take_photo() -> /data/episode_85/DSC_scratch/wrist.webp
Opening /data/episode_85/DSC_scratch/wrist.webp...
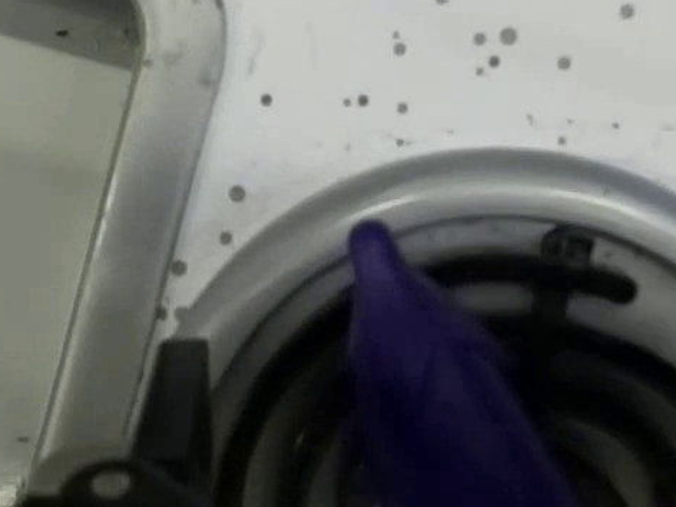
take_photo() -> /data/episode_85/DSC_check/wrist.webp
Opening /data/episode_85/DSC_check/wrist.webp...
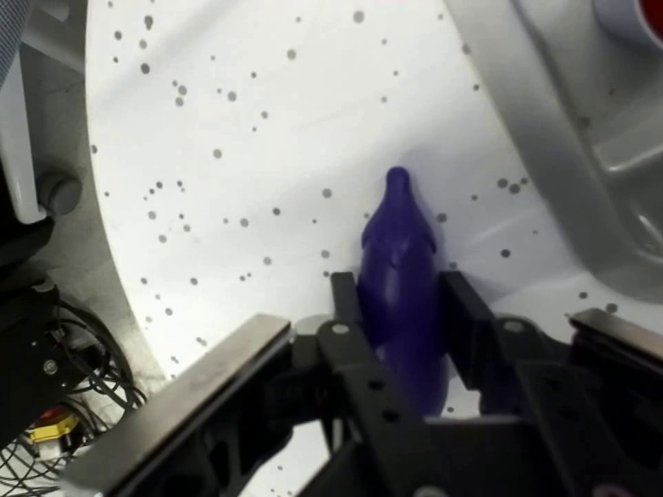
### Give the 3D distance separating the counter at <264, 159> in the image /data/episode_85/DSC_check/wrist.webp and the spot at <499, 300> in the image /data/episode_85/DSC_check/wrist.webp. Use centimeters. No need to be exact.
The distance separating the counter at <264, 159> in the image /data/episode_85/DSC_check/wrist.webp and the spot at <499, 300> in the image /data/episode_85/DSC_check/wrist.webp is roughly 9 cm.

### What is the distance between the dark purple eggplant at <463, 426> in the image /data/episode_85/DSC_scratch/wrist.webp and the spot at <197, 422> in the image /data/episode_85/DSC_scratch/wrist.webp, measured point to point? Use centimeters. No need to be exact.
The 3D distance between the dark purple eggplant at <463, 426> in the image /data/episode_85/DSC_scratch/wrist.webp and the spot at <197, 422> in the image /data/episode_85/DSC_scratch/wrist.webp comes to 4 cm.

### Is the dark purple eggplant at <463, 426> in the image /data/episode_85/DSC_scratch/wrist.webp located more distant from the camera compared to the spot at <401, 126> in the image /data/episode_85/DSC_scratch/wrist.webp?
no

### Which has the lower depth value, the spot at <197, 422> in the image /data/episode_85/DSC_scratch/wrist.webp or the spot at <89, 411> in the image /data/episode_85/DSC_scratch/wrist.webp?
From the camera's viewpoint, the closer of the spot at <197, 422> in the image /data/episode_85/DSC_scratch/wrist.webp and the spot at <89, 411> in the image /data/episode_85/DSC_scratch/wrist.webp is the spot at <197, 422> in the image /data/episode_85/DSC_scratch/wrist.webp.

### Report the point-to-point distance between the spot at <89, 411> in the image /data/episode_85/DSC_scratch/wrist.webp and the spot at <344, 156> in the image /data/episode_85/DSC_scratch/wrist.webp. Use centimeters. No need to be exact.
The estimated distance from the spot at <344, 156> in the image /data/episode_85/DSC_scratch/wrist.webp to the spot at <89, 411> in the image /data/episode_85/DSC_scratch/wrist.webp is 7 cm.

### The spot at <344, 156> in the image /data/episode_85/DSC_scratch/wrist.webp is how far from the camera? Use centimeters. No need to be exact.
The camera's distance to the spot at <344, 156> in the image /data/episode_85/DSC_scratch/wrist.webp comes out to 20 cm.

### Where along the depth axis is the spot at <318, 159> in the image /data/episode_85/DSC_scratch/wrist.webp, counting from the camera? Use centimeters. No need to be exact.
From where the picture was taken, the spot at <318, 159> in the image /data/episode_85/DSC_scratch/wrist.webp is about 20 cm away.

